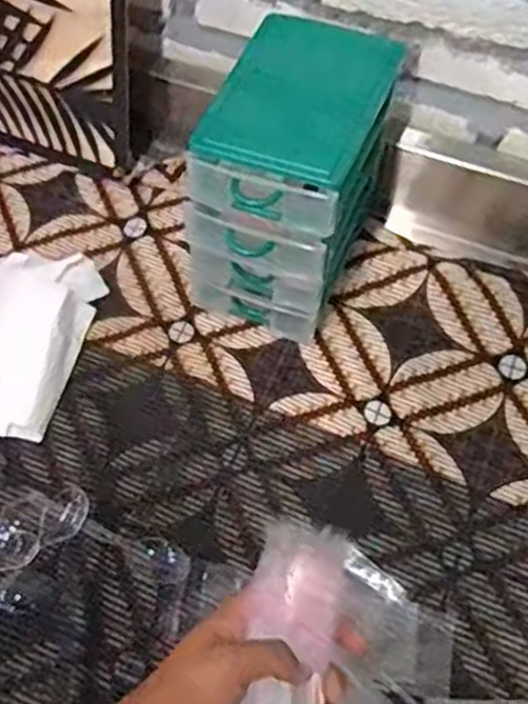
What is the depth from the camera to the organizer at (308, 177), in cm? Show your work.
Edges: (333, 23), (236, 319)
Real size across the view ≈ 29.5 cm
Apparent size = √((333 − 236)² + (319 − 23)²) = 311 px
Focal length ≈ 800 px
Distance = focal length × real size ÷ apparent size = 800 × 29.5 ÷ 311 = 75.9 cm
